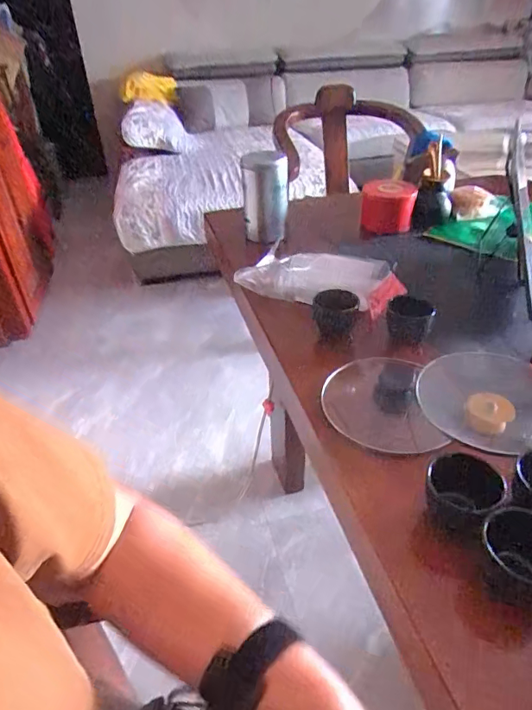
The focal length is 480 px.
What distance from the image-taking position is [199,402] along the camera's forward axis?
5.525 feet

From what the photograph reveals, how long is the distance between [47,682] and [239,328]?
1.804m

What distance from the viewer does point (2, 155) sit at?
7.121ft

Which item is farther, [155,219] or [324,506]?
[155,219]

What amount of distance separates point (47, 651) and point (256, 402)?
133.5 centimetres

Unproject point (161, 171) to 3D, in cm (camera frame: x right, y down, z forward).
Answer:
(-55.6, -97.3, 255.3)

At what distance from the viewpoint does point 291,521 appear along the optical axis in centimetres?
124.4

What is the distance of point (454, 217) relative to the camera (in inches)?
39.66

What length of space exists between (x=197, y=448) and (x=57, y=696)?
1.290 meters

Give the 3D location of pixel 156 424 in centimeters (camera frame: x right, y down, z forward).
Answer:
(-34.9, 22.2, 153.8)

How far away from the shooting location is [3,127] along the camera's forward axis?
2.191 metres

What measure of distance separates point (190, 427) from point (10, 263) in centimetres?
103.6

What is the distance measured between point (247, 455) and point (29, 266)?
4.355 ft

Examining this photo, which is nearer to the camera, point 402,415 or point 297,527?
point 402,415

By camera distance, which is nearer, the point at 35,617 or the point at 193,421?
the point at 35,617

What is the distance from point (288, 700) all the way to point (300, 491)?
1.023 meters

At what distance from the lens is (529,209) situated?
3.288 feet

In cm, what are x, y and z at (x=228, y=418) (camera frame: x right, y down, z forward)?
(-12.3, 20.8, 157.7)

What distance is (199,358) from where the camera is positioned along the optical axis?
1940 mm

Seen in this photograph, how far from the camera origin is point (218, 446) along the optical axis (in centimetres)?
151.6

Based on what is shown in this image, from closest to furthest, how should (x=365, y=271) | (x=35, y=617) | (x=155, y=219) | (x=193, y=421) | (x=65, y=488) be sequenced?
(x=35, y=617), (x=65, y=488), (x=365, y=271), (x=193, y=421), (x=155, y=219)

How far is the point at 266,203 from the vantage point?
866 millimetres

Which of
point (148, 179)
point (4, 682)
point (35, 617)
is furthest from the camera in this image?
point (148, 179)
